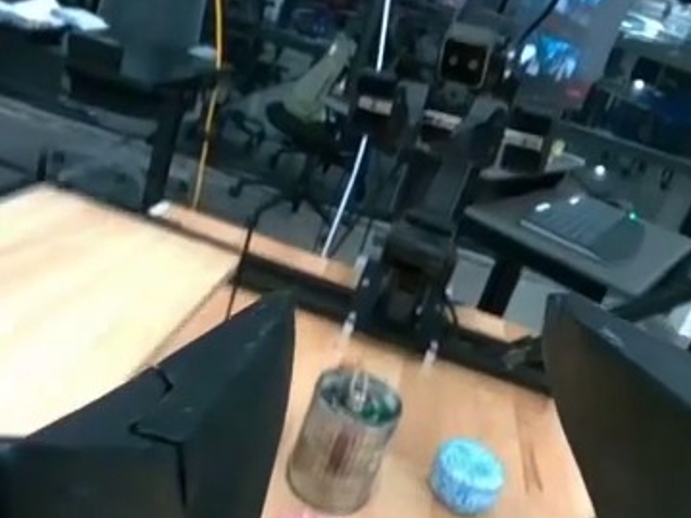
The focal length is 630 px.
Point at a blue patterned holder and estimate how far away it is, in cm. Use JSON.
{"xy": [466, 470], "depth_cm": 54.4}
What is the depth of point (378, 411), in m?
0.502
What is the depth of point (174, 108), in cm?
222.5
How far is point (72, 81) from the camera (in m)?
2.199
